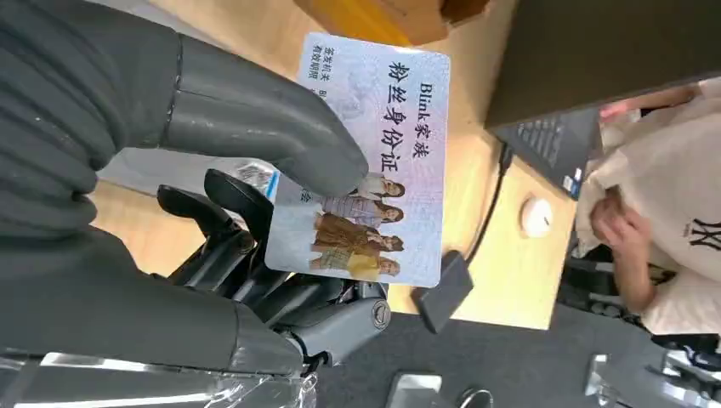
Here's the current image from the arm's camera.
In this picture, how far from the camera is the spot at (451,185)? Answer: 44.0 cm.
Work out how far the spot at (474,263) is from the camera's viewpoint. Answer: 49.0 cm.
what is distance between the spot at (453,123) and the spot at (474,263) Answer: 18.7 cm.
How far is the spot at (498,145) located from the spot at (451,185)? Answer: 11.4 cm.
what is distance of the spot at (453,123) to the camera Answer: 43.6 cm.
Give me the range from the camera to the spot at (498,145). Answer: 49.8 cm.
